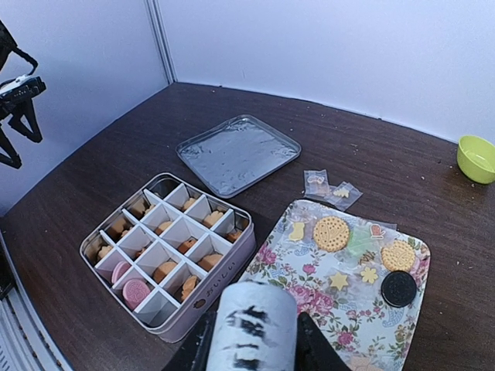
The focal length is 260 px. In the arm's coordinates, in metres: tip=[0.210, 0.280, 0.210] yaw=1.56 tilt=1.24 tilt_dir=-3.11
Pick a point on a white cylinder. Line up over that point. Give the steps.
White cylinder: pixel (255, 334)
Spot straight below the gripper: (255, 323)
Gap right in the picture ≈ 0.004 m
Gap up in the picture ≈ -0.013 m
Picture right, in the arm's axes = (cos(yaw), sin(yaw)) = (cos(1.56), sin(1.56)) = (0.011, 1.000)
Picture up, in the arm's axes = (-sin(yaw), cos(yaw)) = (-1.000, 0.011)
Move = gap right × picture right + gap up × picture up = 0.004 × (0.011, 1.000) + (-0.013) × (-1.000, 0.011) = (0.013, 0.004) m
New position = tip + move = (0.210, 0.280) + (0.013, 0.004) = (0.223, 0.284) m
Length of the move = √(0.013² + 0.004²) = 0.014 m
Lined up before moving (within 0.02 m)? 0.014 < 0.02, so yes
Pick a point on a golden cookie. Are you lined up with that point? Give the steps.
Golden cookie: pixel (332, 232)
Spot straight below the gripper: (255, 323)
Gap right in the picture ≈ 0.080 m
Gap up in the picture ≈ 0.166 m
Picture right, in the arm's axes = (cos(yaw), sin(yaw)) = (cos(1.56), sin(1.56)) = (0.011, 1.000)
Picture up, in the arm's axes = (-sin(yaw), cos(yaw)) = (-1.000, 0.011)
Move = gap right × picture right + gap up × picture up = 0.080 × (0.011, 1.000) + 0.166 × (-1.000, 0.011) = (-0.165, 0.082) m
New position = tip + move = (0.210, 0.280) + (-0.165, 0.082) = (0.045, 0.362) m
Length of the move = √((-0.165)² + 0.082²) = 0.184 m
Lined up (within 0.02 m)? 0.184 ≥ 0.02, so no
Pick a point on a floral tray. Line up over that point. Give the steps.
Floral tray: pixel (370, 332)
Spot straight below the gripper: (255, 323)
Gap right in the picture ≈ 0.104 m
Gap up in the picture ≈ 0.033 m (as if seen from straight overhead; perspective puts the point's pixel below the landing spot)
Picture right, in the arm's axes = (cos(yaw), sin(yaw)) = (cos(1.56), sin(1.56)) = (0.011, 1.000)
Picture up, in the arm's axes = (-sin(yaw), cos(yaw)) = (-1.000, 0.011)
Move = gap right × picture right + gap up × picture up = 0.104 × (0.011, 1.000) + 0.033 × (-1.000, 0.011) = (-0.032, 0.104) m
New position = tip + move = (0.210, 0.280) + (-0.032, 0.104) = (0.178, 0.384) m
Length of the move = √((-0.032)² + 0.104²) = 0.109 m
Lined up before moving (within 0.02 m)? 0.109 ≥ 0.02, so no
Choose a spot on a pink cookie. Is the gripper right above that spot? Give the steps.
Pink cookie: pixel (121, 268)
Spot straight below the gripper: (255, 323)
Gap right in the picture ≈ -0.185 m
Gap up in the picture ≈ 0.109 m
Picture right, in the arm's axes = (cos(yaw), sin(yaw)) = (cos(1.56), sin(1.56)) = (0.011, 1.000)
Picture up, in the arm's axes = (-sin(yaw), cos(yaw)) = (-1.000, 0.011)
Move = gap right × picture right + gap up × picture up = -0.185 × (0.011, 1.000) + 0.109 × (-1.000, 0.011) = (-0.111, -0.184) m
New position = tip + move = (0.210, 0.280) + (-0.111, -0.184) = (0.099, 0.096) m
Length of the move = √((-0.111)² + (-0.184)²) = 0.215 m
Lined up (within 0.02 m)? 0.215 ≥ 0.02, so no
